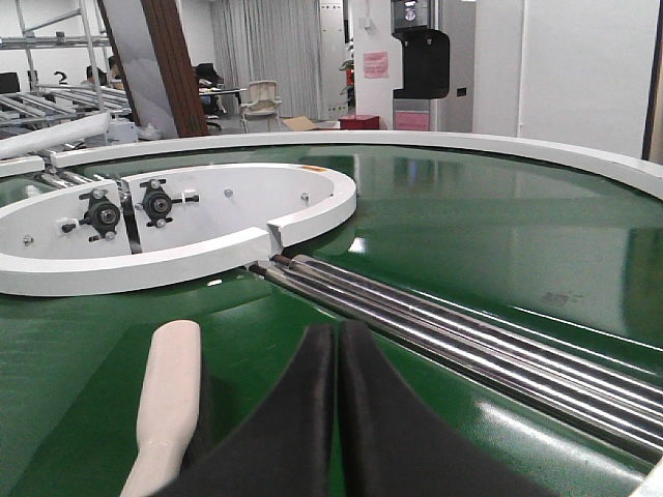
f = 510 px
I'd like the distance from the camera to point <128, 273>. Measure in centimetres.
61 cm.
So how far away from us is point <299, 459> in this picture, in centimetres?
7 cm.
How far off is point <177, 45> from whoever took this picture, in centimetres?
203 cm.
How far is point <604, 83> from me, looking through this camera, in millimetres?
3275 mm.
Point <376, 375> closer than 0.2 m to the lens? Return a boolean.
True
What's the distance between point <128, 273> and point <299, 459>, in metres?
0.59 m.
